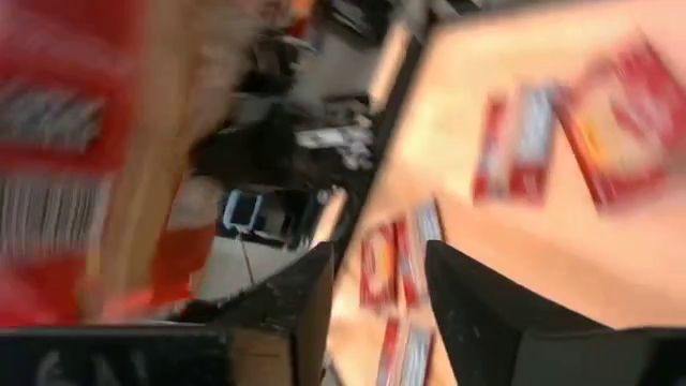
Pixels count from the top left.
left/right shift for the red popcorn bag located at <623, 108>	27.4 centimeters right
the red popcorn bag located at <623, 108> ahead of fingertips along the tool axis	26.6 centimeters
